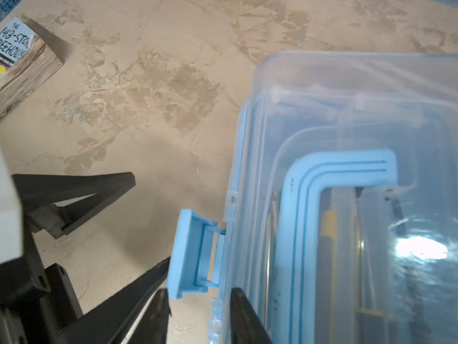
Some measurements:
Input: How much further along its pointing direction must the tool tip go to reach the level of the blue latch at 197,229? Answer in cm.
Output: 6 centimetres
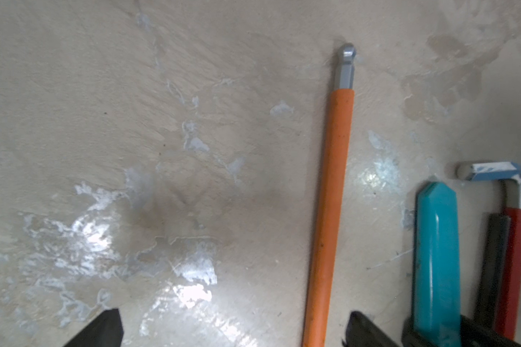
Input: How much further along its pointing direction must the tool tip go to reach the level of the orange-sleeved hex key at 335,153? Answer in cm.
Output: 6 centimetres
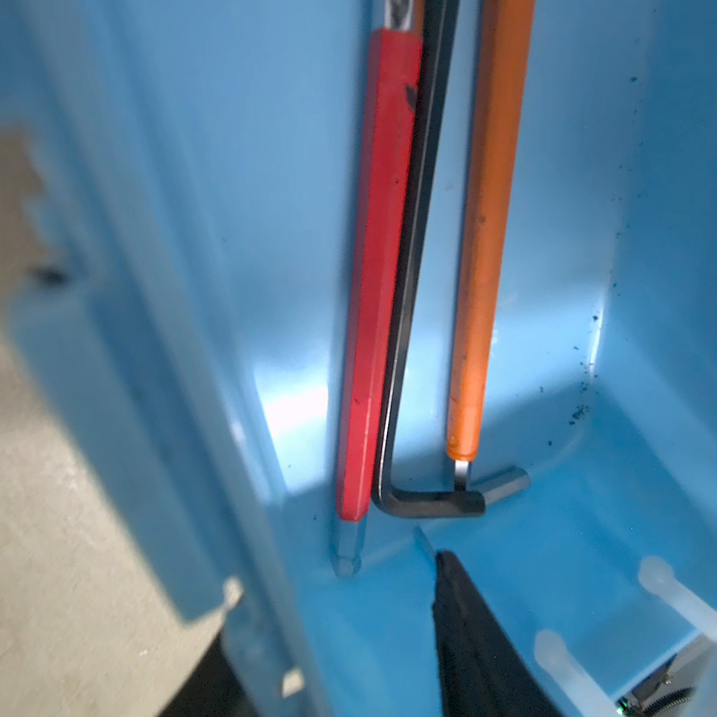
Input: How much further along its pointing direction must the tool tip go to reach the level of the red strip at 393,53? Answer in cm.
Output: 4 centimetres
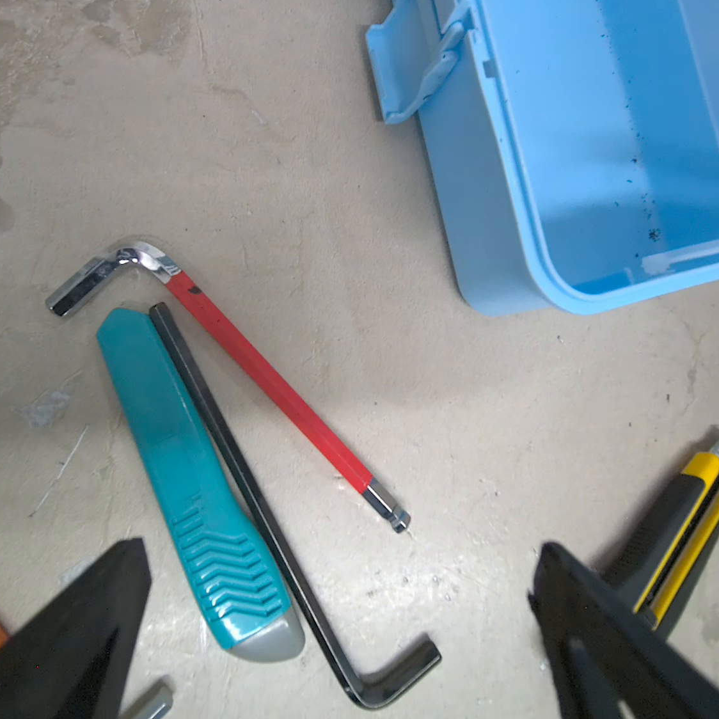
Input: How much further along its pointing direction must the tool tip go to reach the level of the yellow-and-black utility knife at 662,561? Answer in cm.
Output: 8 centimetres
